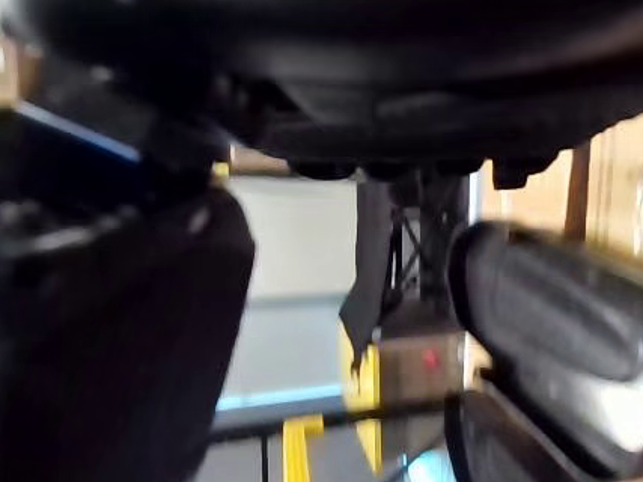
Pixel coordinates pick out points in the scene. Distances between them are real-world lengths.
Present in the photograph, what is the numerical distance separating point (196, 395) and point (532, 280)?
12.58 inches

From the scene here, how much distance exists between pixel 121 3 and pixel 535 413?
0.385m

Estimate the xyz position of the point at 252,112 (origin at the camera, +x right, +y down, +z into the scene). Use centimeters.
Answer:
(-0.9, -1.7, 6.5)

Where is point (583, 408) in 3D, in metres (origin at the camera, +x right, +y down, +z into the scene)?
(0.179, 0.115, 0.288)

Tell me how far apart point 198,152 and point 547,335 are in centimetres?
32.2

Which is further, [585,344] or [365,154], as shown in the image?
[585,344]

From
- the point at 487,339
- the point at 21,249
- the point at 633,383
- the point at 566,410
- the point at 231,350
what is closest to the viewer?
the point at 21,249

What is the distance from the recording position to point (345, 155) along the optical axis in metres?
0.078

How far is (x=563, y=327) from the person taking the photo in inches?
11.75

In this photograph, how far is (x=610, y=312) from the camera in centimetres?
25.6

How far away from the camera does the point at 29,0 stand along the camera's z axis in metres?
0.051

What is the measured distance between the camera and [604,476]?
0.872 feet

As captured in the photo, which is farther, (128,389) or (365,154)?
(365,154)

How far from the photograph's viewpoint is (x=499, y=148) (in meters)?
0.073

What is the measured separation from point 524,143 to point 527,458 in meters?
0.375

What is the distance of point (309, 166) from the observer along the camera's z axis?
0.094 metres

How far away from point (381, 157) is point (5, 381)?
5.8cm

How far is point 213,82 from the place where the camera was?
58mm

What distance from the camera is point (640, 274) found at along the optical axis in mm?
237

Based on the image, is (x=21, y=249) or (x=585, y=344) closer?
(x=21, y=249)

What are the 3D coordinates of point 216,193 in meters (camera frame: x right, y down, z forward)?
(-0.014, -0.006, 0.065)

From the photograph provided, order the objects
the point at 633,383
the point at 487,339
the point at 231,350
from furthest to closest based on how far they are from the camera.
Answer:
the point at 487,339 > the point at 633,383 > the point at 231,350

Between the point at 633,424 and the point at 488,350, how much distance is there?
17.2cm
